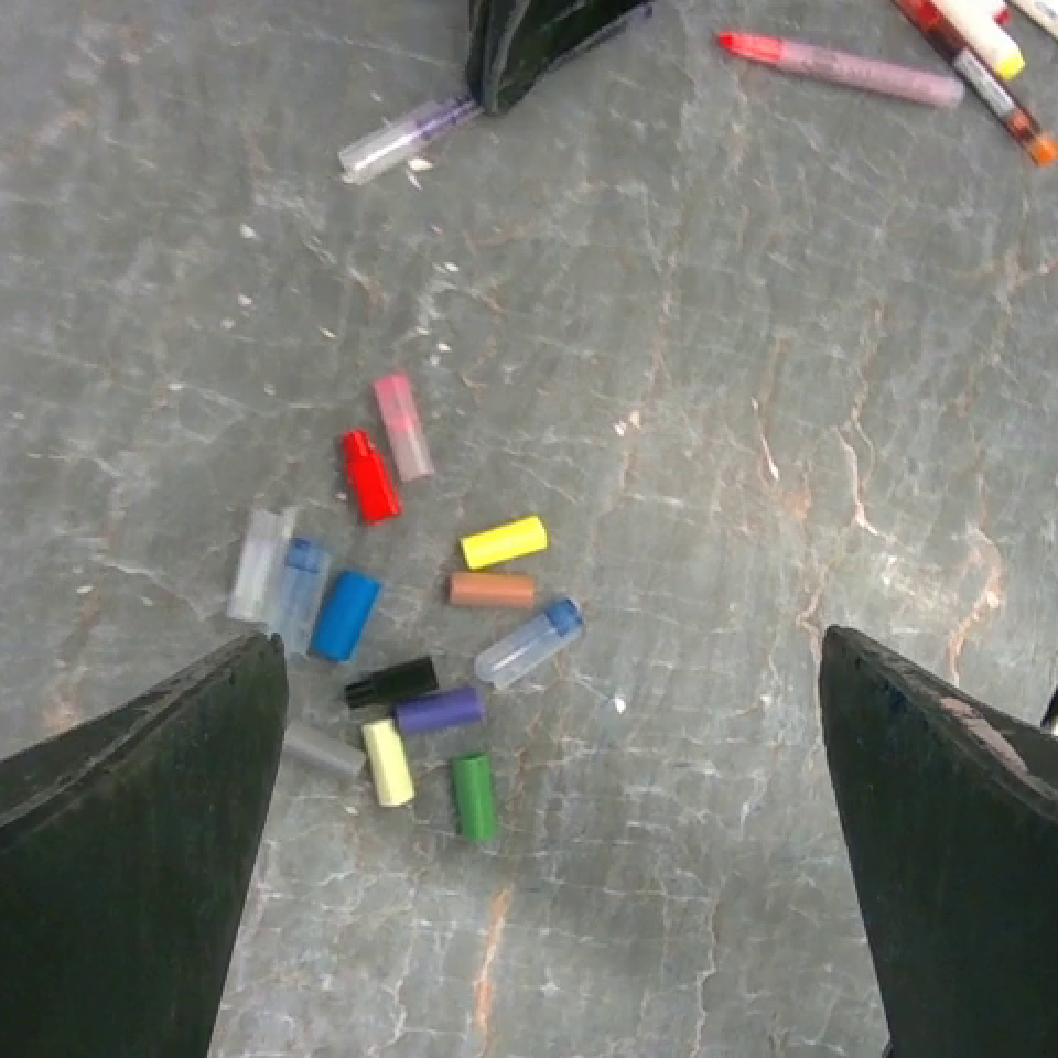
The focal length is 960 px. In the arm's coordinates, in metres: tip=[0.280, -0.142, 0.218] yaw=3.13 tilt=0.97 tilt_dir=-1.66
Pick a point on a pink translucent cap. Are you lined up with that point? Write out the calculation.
Pink translucent cap: pixel (393, 386)
Spot straight below the gripper: (494, 626)
Gap right in the picture: about -0.038 m
Gap up in the picture: about 0.089 m
Picture right, in the arm's axes = (cos(yaw), sin(yaw)) = (cos(3.13), sin(3.13)) = (-1.000, 0.012)
Picture up, in the arm's axes = (-sin(yaw), cos(yaw)) = (-0.012, -1.000)
Move = gap right * picture right + gap up * picture up = -0.038 * (-1.000, 0.012) + 0.089 * (-0.012, -1.000) = (0.037, -0.089) m
Goal = tip + move = (0.280, -0.142) + (0.037, -0.089) = (0.317, -0.231) m
Distance to move = sqrt(0.037^2 + (-0.089)^2) = 0.096 m
Lined up (within 0.02 m)? 0.096 >= 0.02, so no
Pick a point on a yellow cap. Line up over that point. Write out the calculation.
Yellow cap: pixel (516, 538)
Spot straight below the gripper: (494, 626)
Gap right in the picture: about 0.008 m
Gap up in the picture: about 0.033 m
Picture right, in the arm's axes = (cos(yaw), sin(yaw)) = (cos(3.13), sin(3.13)) = (-1.000, 0.012)
Picture up, in the arm's axes = (-sin(yaw), cos(yaw)) = (-0.012, -1.000)
Move = gap right * picture right + gap up * picture up = 0.008 * (-1.000, 0.012) + 0.033 * (-0.012, -1.000) = (-0.008, -0.033) m
Goal = tip + move = (0.280, -0.142) + (-0.008, -0.033) = (0.272, -0.175) m
Distance to move = sqrt((-0.008)^2 + (-0.033)^2) = 0.034 m
Lined up already (within 0.02 m)? 0.034 >= 0.02, so no
